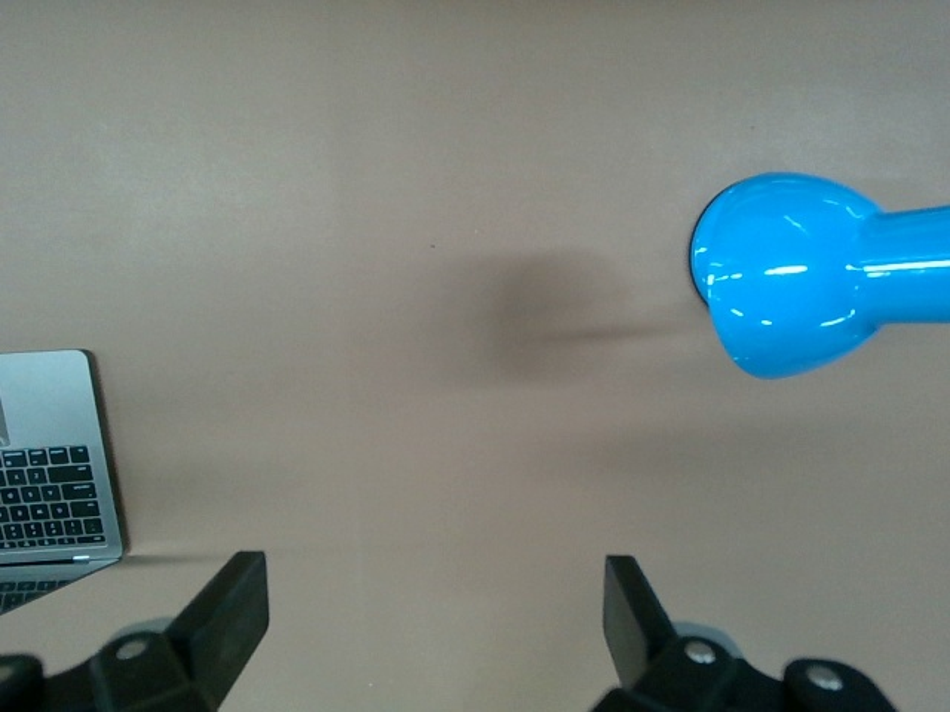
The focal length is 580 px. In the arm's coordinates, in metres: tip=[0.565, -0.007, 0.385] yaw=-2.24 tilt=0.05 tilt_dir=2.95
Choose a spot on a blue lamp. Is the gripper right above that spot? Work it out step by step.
Blue lamp: pixel (803, 267)
Spot straight below the gripper: (454, 356)
Gap right in the picture ≈ 0.183 m
Gap up in the picture ≈ 0.083 m
Picture right, in the arm's axes = (cos(yaw), sin(yaw)) = (cos(-2.24), sin(-2.24)) = (-0.620, -0.784)
Picture up, in the arm's axes = (-sin(yaw), cos(yaw)) = (0.784, -0.620)
Move = gap right × picture right + gap up × picture up = 0.183 × (-0.620, -0.784) + 0.083 × (0.784, -0.620) = (-0.048, -0.195) m
New position = tip + move = (0.565, -0.007) + (-0.048, -0.195) = (0.517, -0.202) m
Length of the move = √((-0.048)² + (-0.195)²) = 0.201 m
Lined up (within 0.02 m)? 0.201 ≥ 0.02, so no
